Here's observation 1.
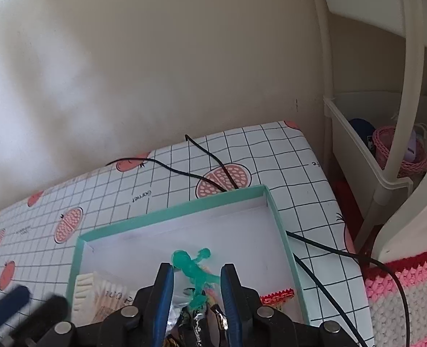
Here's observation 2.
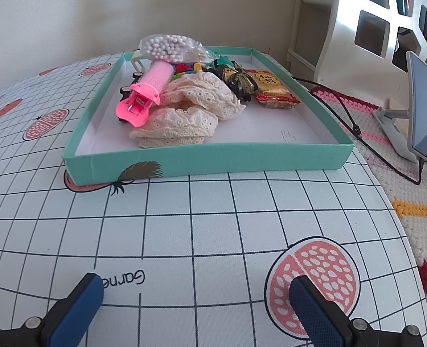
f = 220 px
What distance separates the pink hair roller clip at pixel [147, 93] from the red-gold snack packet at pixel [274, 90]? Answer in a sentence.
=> The red-gold snack packet at pixel [274, 90] lies at a distance from the pink hair roller clip at pixel [147, 93] of about 13.7 cm.
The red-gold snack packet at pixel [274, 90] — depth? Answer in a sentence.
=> The red-gold snack packet at pixel [274, 90] is at a depth of 22.9 cm.
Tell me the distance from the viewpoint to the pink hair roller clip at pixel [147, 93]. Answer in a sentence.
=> From the lens, the pink hair roller clip at pixel [147, 93] is about 16.4 cm away.
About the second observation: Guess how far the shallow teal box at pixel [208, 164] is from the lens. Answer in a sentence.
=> The z-distance from the camera to the shallow teal box at pixel [208, 164] is 15.5 cm.
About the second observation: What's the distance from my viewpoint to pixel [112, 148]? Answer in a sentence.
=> Along the camera's viewing axis, pixel [112, 148] is 18.0 cm out.
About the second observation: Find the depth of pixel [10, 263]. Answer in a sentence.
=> From the lens, pixel [10, 263] is about 9.7 cm away.
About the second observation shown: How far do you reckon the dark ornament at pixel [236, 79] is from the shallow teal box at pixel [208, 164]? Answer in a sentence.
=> The dark ornament at pixel [236, 79] and the shallow teal box at pixel [208, 164] sit about 12.3 cm from each other.
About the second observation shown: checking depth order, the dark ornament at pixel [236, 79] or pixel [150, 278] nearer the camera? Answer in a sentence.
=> Measured from the camera, the closer of the dark ornament at pixel [236, 79] and pixel [150, 278] is pixel [150, 278].
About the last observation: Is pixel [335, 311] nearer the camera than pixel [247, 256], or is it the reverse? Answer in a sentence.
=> In the depth comparison of pixel [335, 311] and pixel [247, 256], the closer one is pixel [335, 311].
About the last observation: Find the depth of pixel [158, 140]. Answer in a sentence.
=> The distance between the lens and pixel [158, 140] is 17.3 cm.
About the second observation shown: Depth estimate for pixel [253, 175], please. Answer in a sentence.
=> The camera is separated from pixel [253, 175] by 16.8 cm.
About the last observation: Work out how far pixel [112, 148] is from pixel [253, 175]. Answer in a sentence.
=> From pixel [112, 148] to pixel [253, 175] it is 12.0 cm.
